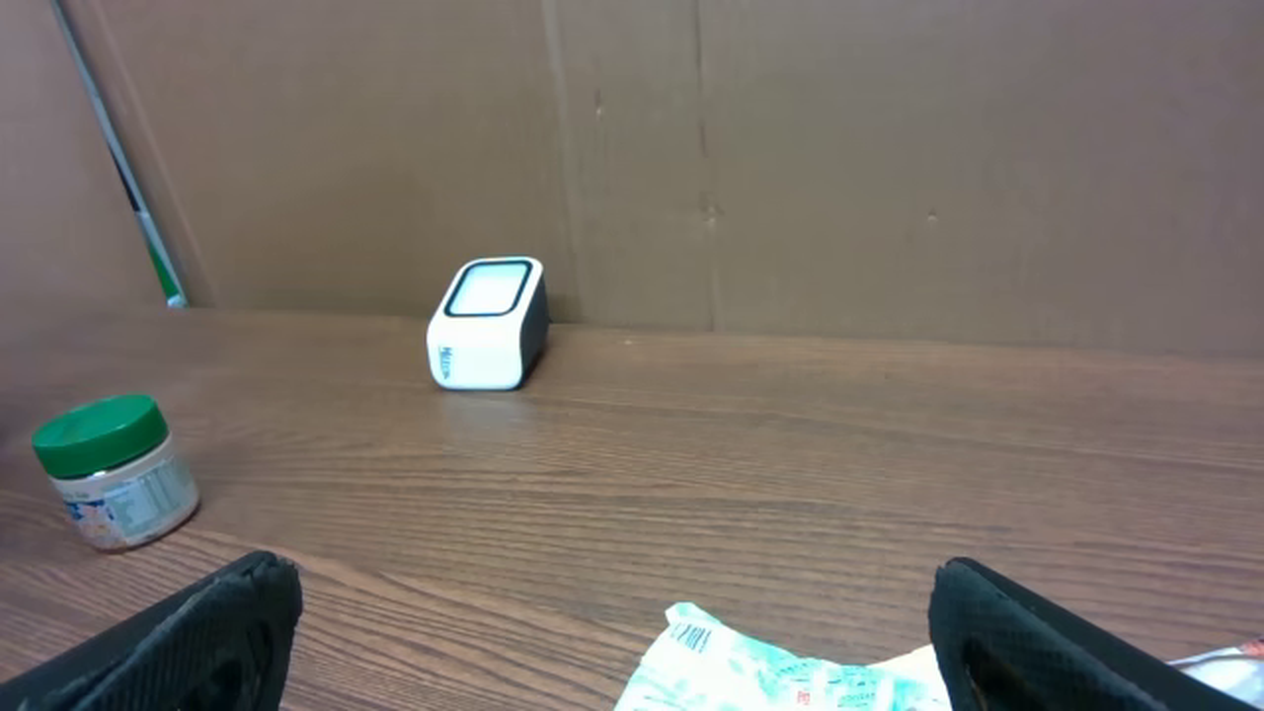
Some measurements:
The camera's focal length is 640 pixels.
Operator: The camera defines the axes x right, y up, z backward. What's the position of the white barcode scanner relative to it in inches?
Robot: [-4.7, 0.9, -22.1]
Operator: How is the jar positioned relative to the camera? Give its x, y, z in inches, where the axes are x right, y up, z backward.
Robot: [-12.7, -2.5, -15.5]
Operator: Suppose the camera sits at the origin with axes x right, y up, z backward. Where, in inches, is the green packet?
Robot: [1.4, -5.3, -10.6]
